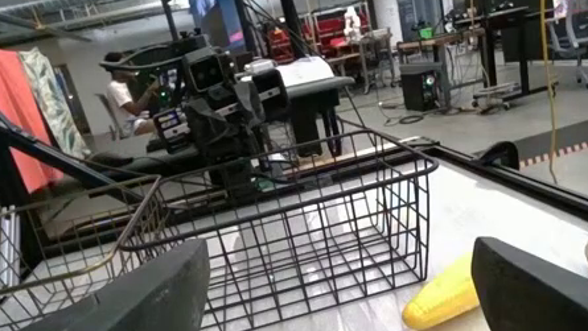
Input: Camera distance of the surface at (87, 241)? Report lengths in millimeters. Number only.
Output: 796
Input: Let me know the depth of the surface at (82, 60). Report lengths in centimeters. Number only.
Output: 471.5
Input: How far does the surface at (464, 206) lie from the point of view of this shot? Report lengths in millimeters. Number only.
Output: 596
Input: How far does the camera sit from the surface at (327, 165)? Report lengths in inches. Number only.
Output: 35.0
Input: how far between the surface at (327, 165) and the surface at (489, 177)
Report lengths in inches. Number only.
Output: 12.8
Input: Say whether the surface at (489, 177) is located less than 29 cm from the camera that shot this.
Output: no
